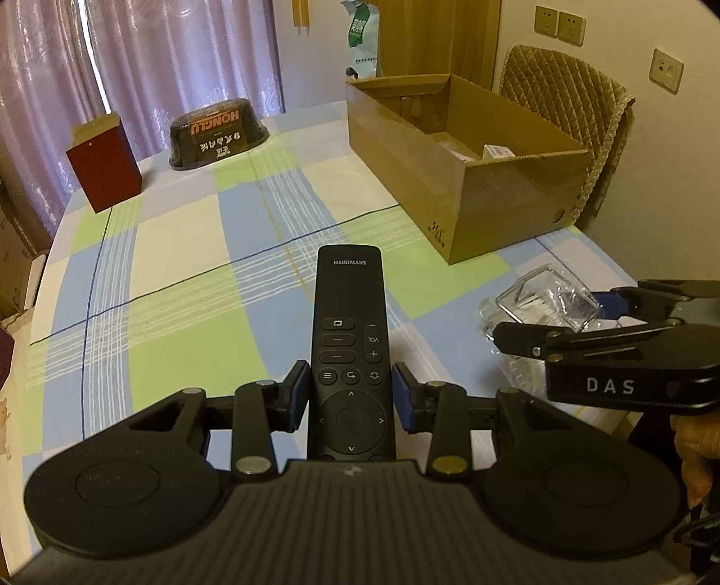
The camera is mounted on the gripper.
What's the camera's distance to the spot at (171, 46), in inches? 39.3
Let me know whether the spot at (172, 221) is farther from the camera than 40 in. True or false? False.
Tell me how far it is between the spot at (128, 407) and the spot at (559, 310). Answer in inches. 14.7
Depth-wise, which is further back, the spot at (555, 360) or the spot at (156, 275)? spot at (156, 275)
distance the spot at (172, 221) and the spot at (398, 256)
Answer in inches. 13.4
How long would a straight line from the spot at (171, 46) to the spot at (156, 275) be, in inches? 51.1
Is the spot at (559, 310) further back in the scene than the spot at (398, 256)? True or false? False.
